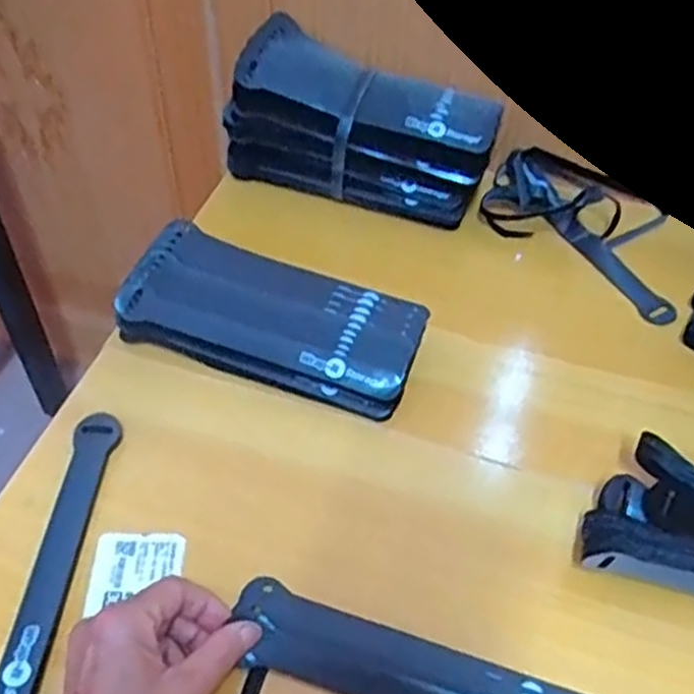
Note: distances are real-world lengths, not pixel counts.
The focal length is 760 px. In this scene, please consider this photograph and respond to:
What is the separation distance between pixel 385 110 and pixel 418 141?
1.45 inches

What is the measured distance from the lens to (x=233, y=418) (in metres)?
0.50

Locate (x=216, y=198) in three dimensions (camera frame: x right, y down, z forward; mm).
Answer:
(-113, -128, 662)

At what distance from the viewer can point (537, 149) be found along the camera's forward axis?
2.116ft

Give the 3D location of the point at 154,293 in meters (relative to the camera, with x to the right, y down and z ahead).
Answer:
(-0.133, -0.037, 0.524)

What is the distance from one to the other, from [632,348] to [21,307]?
2.412 feet

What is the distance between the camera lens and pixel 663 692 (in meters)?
0.40

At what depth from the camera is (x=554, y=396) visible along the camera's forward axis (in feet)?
1.75

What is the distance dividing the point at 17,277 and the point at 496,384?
2.114 ft

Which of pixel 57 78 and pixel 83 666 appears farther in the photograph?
pixel 57 78

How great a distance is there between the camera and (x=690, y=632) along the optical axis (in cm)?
42.4

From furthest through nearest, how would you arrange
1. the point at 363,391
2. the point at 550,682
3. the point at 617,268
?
the point at 617,268 > the point at 363,391 > the point at 550,682

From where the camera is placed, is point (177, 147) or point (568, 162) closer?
point (568, 162)

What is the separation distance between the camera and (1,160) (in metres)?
0.84

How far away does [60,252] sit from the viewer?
967 millimetres

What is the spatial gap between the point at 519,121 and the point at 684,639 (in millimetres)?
410

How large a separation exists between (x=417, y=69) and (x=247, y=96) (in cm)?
14.1

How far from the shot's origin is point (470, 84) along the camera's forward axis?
614 mm

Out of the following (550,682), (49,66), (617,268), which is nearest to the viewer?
(550,682)

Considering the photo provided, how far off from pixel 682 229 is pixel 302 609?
0.44m

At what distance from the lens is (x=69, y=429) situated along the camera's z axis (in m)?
0.48

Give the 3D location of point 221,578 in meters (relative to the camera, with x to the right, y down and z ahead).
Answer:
(-0.070, 0.128, 0.421)

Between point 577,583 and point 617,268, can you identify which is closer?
point 577,583
